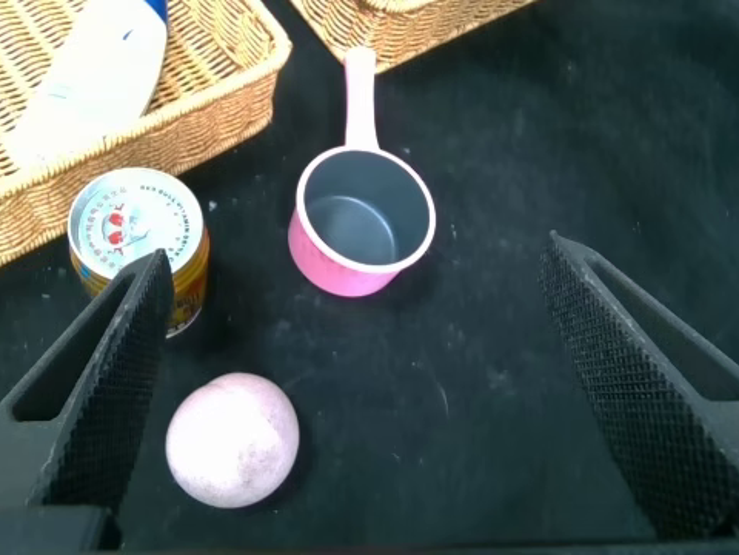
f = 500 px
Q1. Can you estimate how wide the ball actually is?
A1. approx. 67 mm

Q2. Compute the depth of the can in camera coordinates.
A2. approx. 233 mm

